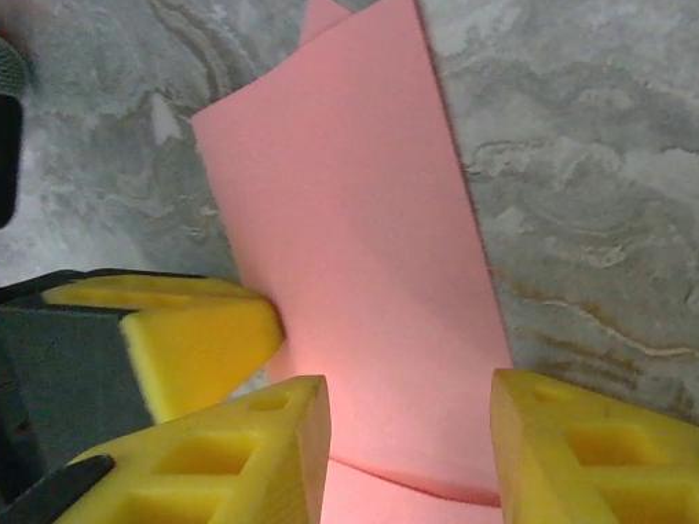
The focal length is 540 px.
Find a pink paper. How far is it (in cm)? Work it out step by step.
Pixel: (330, 160)
Edges: (300, 50), (420, 488)
Span in pixels = sqrt((420 - 300)**2 + (488 - 50)**2) = 454 px
Physical span ~ 10.7 cm
Distance = focal length * physical span / span in pixels = 540 * 10.7 / 454 = 12.7 cm
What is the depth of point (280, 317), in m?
0.157
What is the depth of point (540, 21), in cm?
8.1
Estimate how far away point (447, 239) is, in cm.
10.4
